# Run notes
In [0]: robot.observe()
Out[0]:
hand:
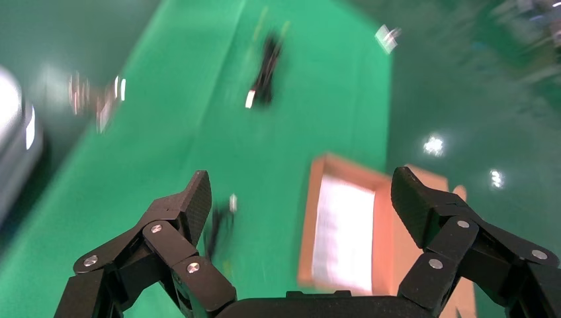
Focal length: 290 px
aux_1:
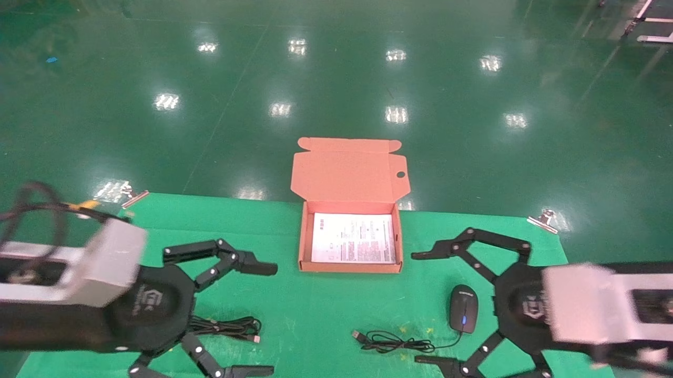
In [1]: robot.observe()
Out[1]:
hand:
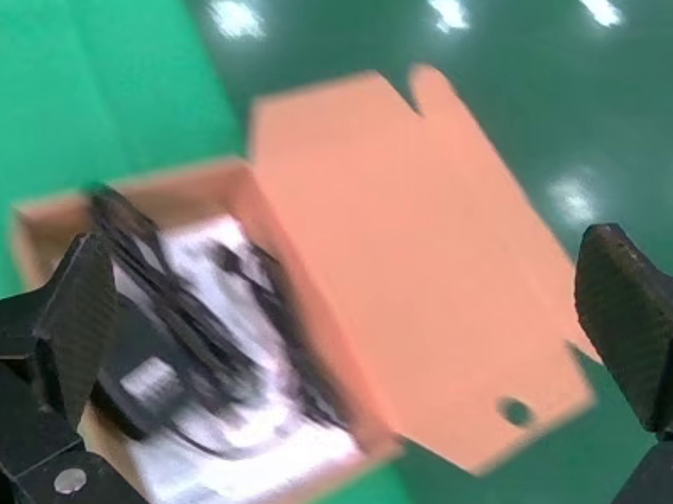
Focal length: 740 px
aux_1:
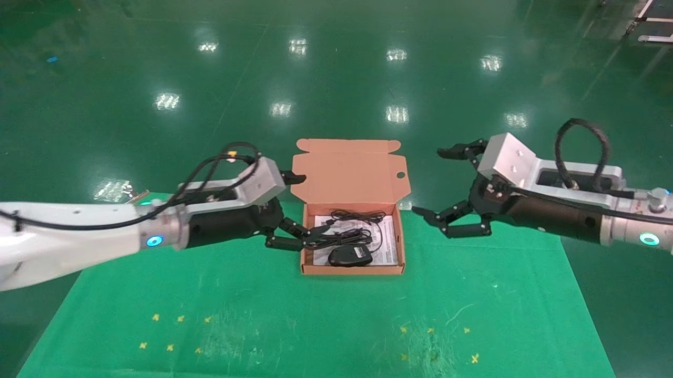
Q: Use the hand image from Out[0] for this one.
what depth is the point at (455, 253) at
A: Approximately 8.3 centimeters.
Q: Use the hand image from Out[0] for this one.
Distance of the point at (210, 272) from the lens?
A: Depth: 8.0 centimeters.
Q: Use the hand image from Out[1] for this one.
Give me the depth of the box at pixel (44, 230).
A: Around 49.8 centimeters.
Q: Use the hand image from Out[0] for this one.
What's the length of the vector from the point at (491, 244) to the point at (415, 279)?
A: roughly 4.1 centimeters
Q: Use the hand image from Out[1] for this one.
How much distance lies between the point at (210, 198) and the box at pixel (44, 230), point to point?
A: Around 12.7 centimeters.
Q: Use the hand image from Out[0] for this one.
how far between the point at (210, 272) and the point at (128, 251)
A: Around 3.4 centimeters, point to point.
